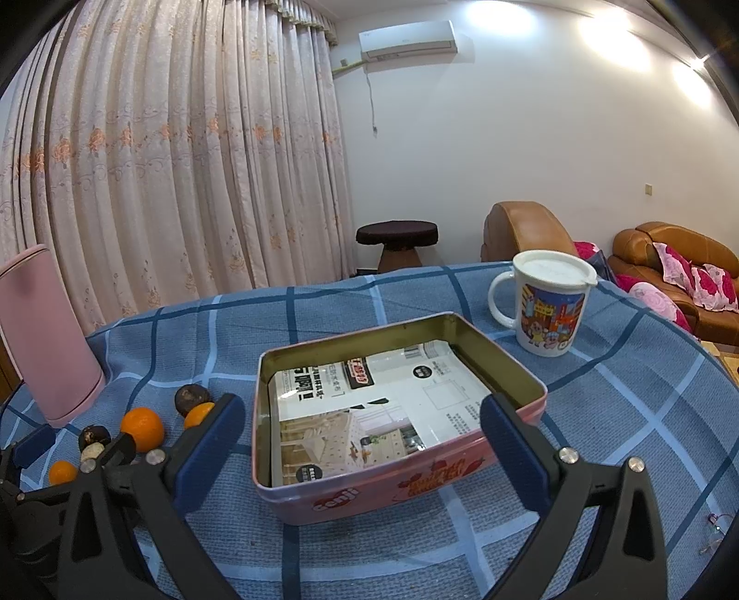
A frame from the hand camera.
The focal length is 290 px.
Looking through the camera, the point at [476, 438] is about 0.148 m away.
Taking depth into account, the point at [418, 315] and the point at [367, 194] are 2.386 m apart.
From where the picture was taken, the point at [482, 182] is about 2.032 m away.
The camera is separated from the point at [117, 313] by 0.793 m.
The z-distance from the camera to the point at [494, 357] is 0.228 m.
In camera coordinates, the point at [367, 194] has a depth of 2.440 m.
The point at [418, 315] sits 0.332 m from the camera.
